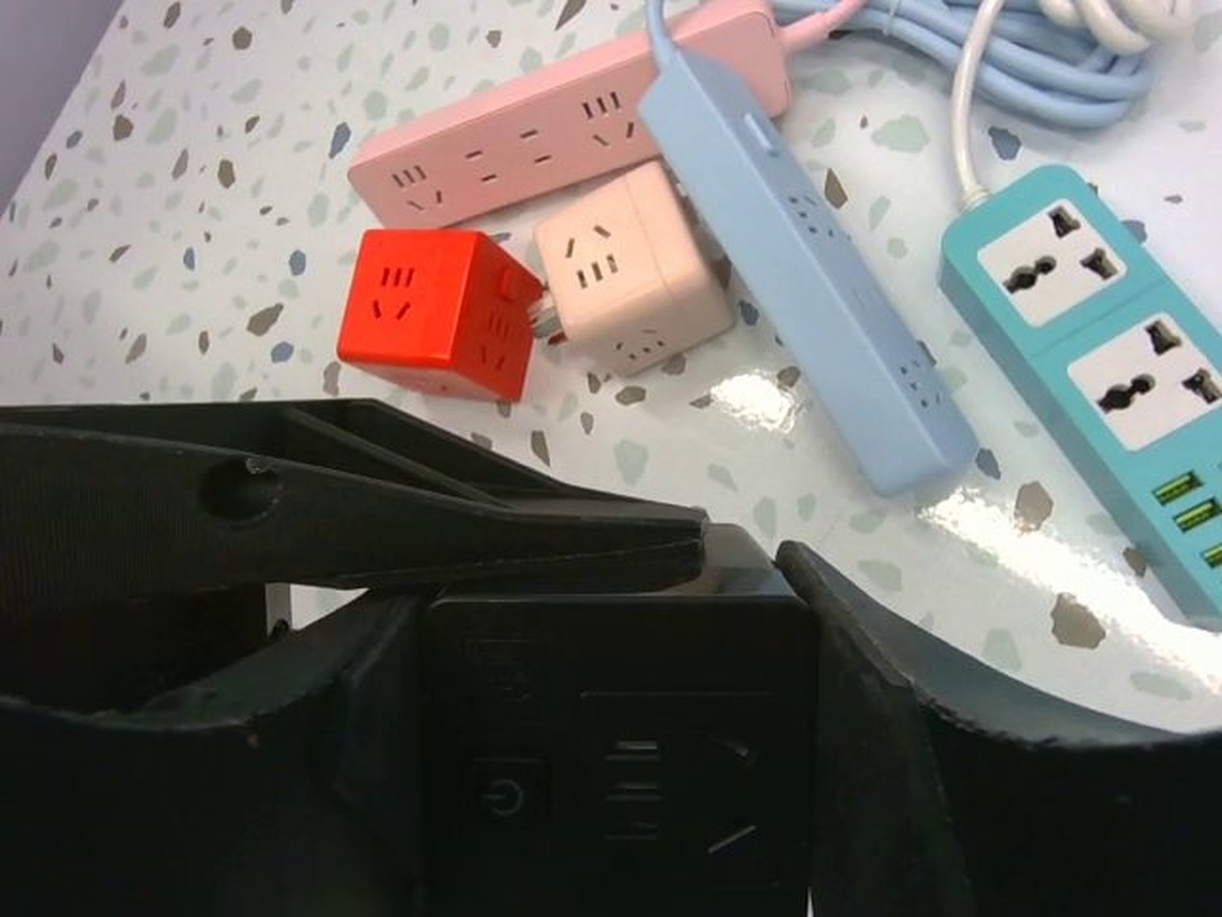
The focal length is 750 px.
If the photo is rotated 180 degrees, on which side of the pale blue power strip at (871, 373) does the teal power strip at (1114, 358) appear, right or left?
left
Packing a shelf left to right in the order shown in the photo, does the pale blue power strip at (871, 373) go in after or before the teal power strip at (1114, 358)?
before
